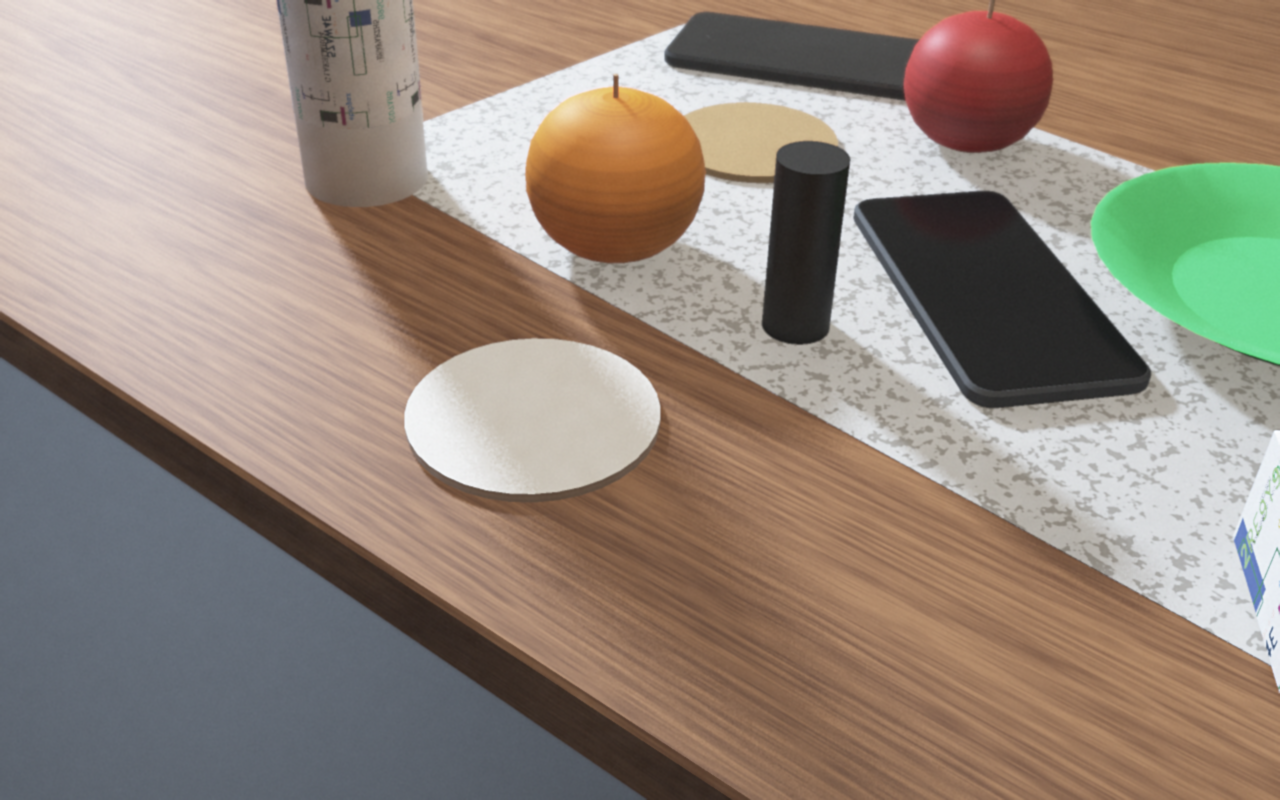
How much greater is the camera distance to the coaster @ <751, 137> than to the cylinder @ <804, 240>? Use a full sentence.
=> The additional distance from the camera to the coaster @ <751, 137>, beyond the cylinder @ <804, 240>, is 6.8 inches.
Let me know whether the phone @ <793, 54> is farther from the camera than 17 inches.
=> Yep
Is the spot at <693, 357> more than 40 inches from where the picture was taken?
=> Nope
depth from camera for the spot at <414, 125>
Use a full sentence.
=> From the viewpoint of this photo, the spot at <414, 125> is 24.1 inches away.
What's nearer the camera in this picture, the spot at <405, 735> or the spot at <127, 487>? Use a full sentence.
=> Between the spot at <127, 487> and the spot at <405, 735>, the nearer to the camera turns out to be the spot at <405, 735>.
